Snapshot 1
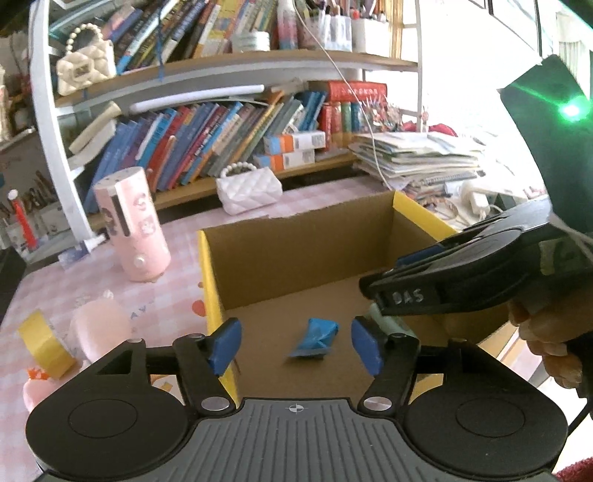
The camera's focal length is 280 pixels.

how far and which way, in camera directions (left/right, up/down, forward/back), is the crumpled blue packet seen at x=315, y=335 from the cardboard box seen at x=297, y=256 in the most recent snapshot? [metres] right: 0.019 m, down: 0.080 m, back: 0.052 m
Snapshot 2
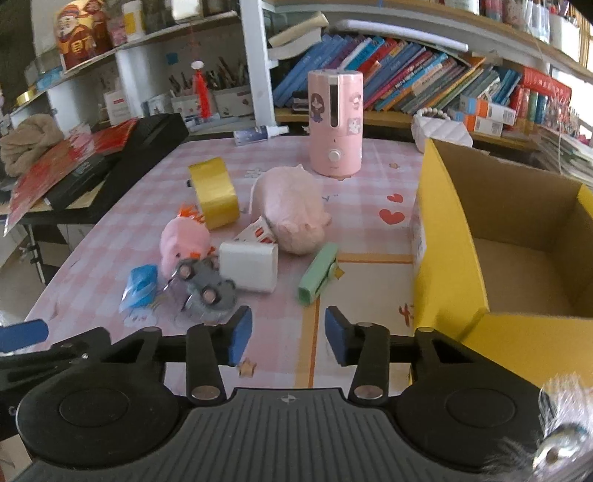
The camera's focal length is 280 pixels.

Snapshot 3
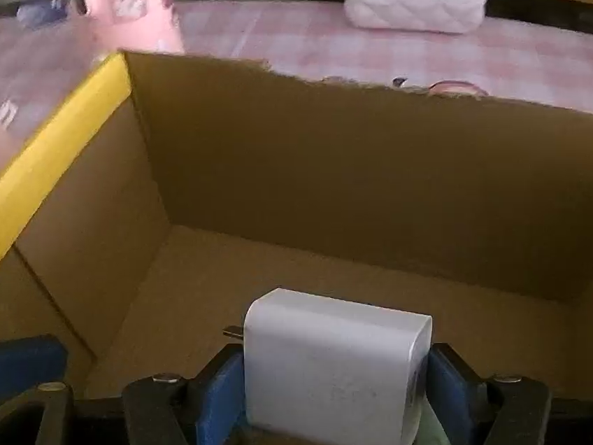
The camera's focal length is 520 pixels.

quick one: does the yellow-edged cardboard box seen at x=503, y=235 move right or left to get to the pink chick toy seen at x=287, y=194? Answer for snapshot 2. left
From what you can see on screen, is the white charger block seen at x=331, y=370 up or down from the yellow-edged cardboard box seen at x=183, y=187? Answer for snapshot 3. down
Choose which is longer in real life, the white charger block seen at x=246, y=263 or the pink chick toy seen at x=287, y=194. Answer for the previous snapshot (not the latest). the pink chick toy
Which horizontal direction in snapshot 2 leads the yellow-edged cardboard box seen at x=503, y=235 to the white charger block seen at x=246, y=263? left
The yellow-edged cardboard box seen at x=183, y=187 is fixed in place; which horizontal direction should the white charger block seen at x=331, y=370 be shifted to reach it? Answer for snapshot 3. left
